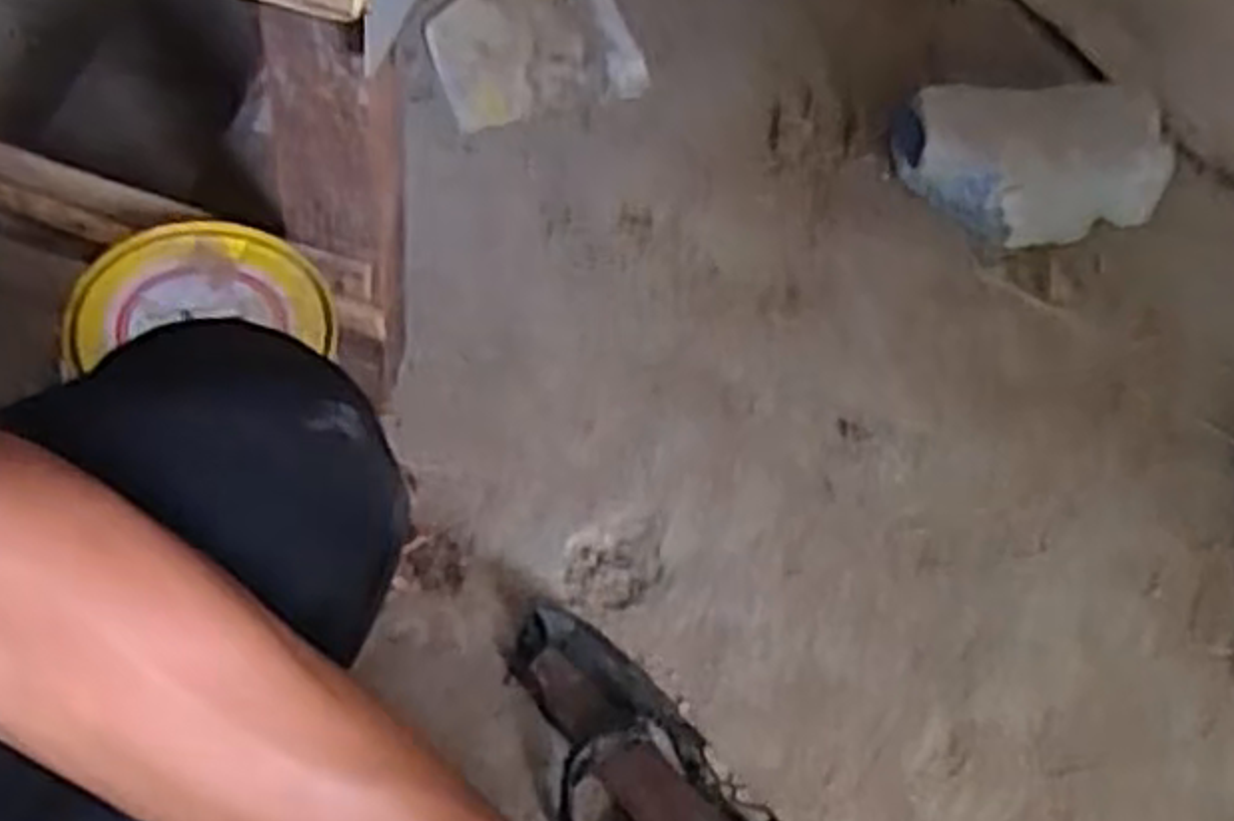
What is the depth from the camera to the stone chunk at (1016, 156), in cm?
105.6
